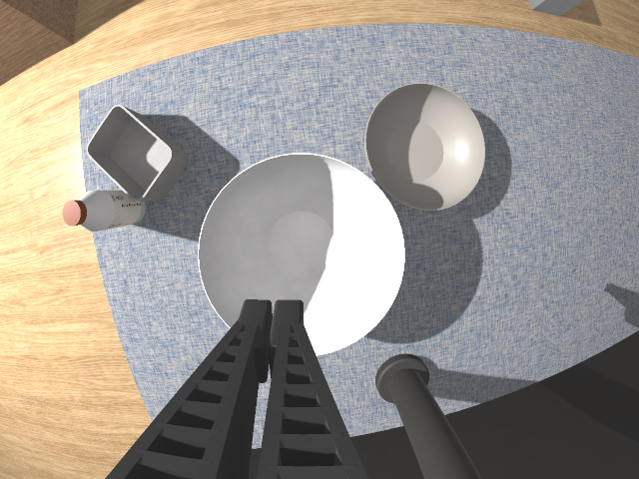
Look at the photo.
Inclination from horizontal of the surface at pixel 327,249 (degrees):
0
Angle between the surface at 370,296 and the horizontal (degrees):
67
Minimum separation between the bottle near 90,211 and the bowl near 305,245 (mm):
132
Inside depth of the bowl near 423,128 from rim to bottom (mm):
54
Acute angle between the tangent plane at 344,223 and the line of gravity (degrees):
47
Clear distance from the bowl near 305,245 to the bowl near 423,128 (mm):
27
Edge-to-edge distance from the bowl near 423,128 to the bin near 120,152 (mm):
248
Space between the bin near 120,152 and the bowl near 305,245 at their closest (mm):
98
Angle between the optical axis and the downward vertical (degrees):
8
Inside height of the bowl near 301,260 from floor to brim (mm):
115
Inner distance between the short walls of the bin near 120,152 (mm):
122
